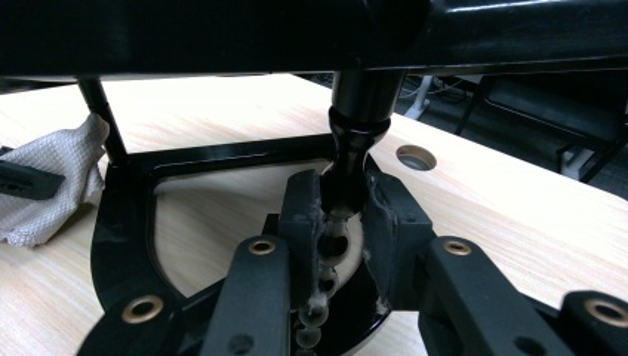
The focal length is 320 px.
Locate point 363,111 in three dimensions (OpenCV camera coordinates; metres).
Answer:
(0.012, -0.016, 0.078)

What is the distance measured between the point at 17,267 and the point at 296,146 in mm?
261

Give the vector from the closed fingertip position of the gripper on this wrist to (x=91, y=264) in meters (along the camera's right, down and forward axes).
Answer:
(-0.168, 0.053, 0.116)

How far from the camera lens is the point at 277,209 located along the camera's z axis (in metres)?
0.308

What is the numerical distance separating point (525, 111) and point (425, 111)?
72.5cm

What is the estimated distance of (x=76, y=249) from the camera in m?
0.255

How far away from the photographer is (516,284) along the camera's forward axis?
10.99 inches

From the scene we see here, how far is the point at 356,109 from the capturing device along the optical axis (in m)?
0.079

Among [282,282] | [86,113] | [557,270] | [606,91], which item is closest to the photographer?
[282,282]

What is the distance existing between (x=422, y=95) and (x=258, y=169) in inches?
58.20

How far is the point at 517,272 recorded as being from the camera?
28.8 cm

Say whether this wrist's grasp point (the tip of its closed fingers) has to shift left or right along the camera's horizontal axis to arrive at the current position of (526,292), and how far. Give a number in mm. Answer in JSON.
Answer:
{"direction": "right", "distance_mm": 174}

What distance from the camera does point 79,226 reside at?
0.271 metres

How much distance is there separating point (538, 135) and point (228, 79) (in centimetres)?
174.3

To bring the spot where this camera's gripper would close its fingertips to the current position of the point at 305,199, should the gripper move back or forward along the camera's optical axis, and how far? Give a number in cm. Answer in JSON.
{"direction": "back", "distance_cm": 2.4}

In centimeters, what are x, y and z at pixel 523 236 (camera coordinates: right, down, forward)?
(21.2, 5.8, 32.0)

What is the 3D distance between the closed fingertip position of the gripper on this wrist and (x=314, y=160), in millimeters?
257

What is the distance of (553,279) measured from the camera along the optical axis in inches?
11.30

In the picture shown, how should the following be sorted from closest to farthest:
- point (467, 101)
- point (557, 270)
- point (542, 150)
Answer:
point (557, 270), point (542, 150), point (467, 101)

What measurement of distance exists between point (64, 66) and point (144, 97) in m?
0.427

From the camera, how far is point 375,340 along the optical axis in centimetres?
23.1

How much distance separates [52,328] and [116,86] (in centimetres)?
33.2

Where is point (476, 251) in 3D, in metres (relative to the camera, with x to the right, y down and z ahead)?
(0.036, 0.016, 0.070)

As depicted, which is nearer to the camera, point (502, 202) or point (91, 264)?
point (91, 264)

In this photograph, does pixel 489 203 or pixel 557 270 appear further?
pixel 489 203

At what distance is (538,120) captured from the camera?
0.991 m

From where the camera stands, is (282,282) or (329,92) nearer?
(282,282)
